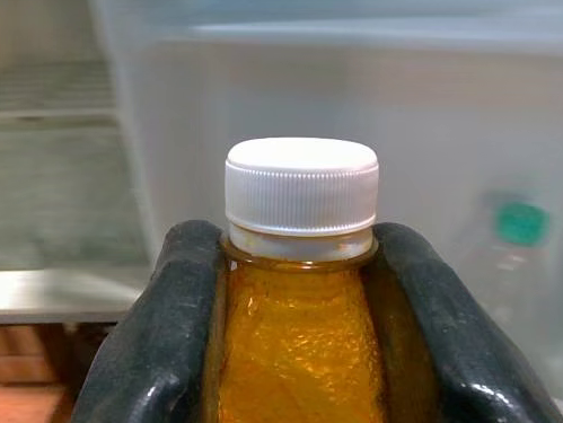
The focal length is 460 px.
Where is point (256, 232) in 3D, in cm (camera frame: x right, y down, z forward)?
(-0.5, 0.4, 7.8)

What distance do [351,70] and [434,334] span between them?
0.739 feet

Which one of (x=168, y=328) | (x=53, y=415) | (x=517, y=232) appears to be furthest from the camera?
(x=53, y=415)

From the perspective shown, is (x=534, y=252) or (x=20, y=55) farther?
(x=20, y=55)

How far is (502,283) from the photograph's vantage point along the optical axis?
32.1cm

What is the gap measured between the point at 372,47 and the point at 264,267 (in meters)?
0.194

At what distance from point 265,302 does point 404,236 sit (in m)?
0.030

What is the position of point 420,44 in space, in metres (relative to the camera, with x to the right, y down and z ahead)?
(0.068, -0.083, 0.229)

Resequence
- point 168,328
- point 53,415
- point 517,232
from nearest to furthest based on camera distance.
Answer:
point 168,328, point 517,232, point 53,415

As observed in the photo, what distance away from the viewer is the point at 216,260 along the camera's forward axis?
0.080 metres

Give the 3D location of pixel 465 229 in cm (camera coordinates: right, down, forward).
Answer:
(12.6, 1.3, 31.9)

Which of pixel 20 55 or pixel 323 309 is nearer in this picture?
pixel 323 309

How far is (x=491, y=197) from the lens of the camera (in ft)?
0.993

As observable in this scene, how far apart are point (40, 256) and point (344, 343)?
2.328ft

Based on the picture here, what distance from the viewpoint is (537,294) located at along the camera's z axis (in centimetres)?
31.3

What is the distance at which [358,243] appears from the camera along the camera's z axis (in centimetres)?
8.0

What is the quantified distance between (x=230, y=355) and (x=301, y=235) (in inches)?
1.03

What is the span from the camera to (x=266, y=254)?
78 mm

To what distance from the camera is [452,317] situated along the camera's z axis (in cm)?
6.5

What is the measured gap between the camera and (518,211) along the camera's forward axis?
28.9 cm

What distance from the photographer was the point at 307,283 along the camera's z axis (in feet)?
0.259

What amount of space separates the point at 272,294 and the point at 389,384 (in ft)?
0.083

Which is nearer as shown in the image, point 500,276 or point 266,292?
point 266,292
